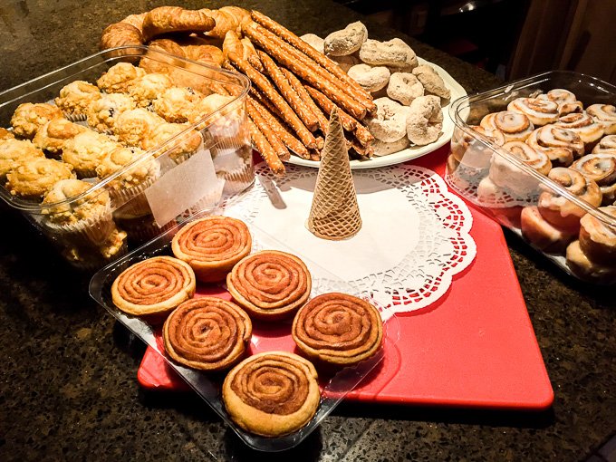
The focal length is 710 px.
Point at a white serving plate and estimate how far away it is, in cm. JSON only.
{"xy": [413, 149], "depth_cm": 72.5}
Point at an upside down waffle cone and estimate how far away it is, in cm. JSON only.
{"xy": [334, 190], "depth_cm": 63.3}
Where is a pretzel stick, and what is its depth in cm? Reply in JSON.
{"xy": [316, 58], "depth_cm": 77.2}
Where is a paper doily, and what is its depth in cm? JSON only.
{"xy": [385, 238], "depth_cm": 65.5}
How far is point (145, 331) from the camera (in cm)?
56.3
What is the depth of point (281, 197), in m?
0.705
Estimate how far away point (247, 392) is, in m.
0.510
